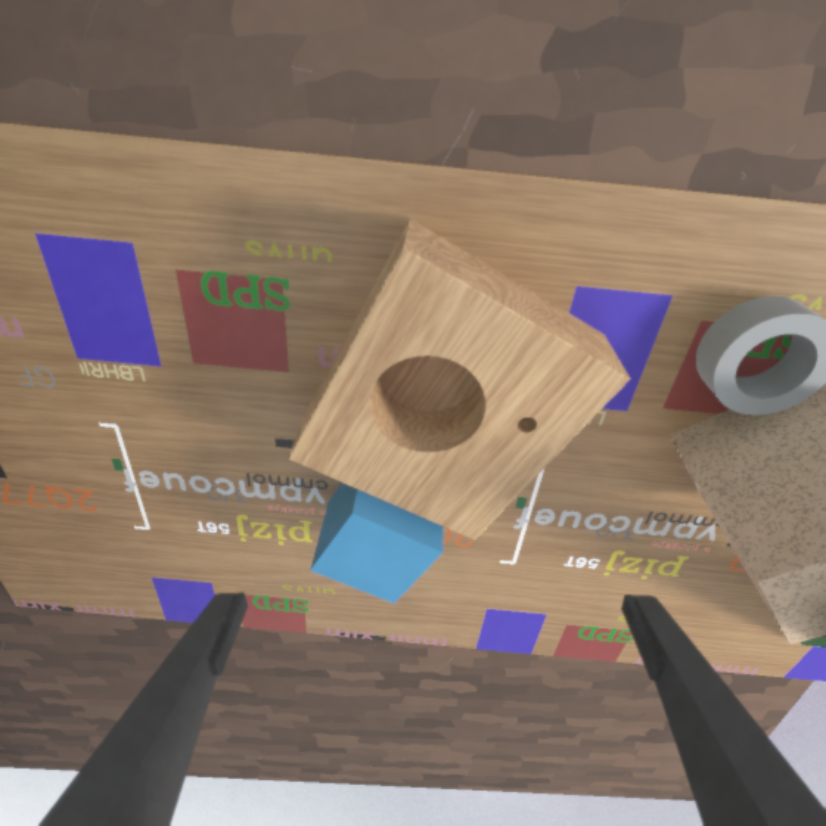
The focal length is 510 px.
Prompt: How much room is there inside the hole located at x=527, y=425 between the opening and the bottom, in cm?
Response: 0.9

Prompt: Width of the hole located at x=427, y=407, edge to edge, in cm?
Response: 4.9

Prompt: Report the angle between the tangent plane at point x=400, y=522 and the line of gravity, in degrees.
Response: 0

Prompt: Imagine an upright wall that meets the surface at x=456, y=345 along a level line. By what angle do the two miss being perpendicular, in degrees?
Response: 0

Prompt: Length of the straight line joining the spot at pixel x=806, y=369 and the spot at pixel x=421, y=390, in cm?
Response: 17.0

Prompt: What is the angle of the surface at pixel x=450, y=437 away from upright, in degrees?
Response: 0

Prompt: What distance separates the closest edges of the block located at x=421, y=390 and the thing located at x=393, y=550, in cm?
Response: 0.6

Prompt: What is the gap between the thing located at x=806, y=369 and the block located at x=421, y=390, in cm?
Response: 4.4

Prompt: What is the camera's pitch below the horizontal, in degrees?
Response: 55

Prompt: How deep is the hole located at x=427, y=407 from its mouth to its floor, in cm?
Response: 3.2

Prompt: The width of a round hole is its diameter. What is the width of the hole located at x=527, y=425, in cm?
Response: 0.8

